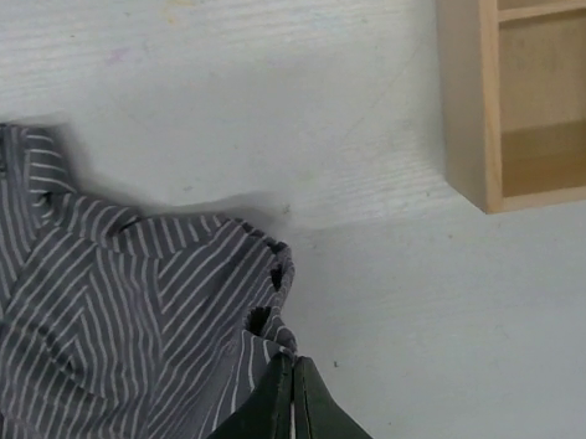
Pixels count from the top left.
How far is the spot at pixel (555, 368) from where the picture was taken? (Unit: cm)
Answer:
Approximately 33.8 centimetres.
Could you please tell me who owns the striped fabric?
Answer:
Sorry, the photo can't show that.
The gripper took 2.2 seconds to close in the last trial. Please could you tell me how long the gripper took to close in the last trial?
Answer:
2.2 seconds
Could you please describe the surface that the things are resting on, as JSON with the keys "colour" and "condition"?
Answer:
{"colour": "whitish grey", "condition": "flat, with faint marks and specks"}
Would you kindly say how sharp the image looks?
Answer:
Slightly soft, but details are visible.
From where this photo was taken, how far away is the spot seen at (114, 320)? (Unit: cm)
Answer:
The camera is 26.5 centimetres from the spot seen at (114, 320).
